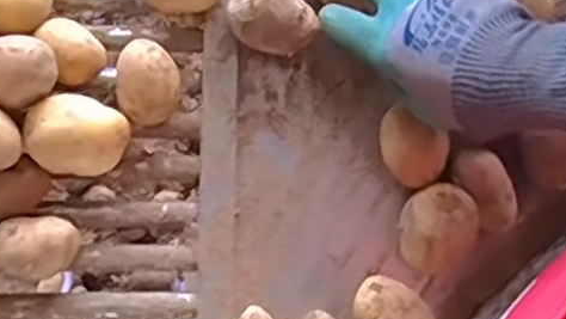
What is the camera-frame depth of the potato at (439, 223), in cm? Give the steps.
Edge pixels: (439, 182), (439, 275)
Real span across the view ≈ 6.2 cm
Apparent span = 275 − 182 = 93 px
Focal length ≈ 770 px
Depth = focal length × real span / apparent span = 770 × 6.2 / 93 = 51.3 cm
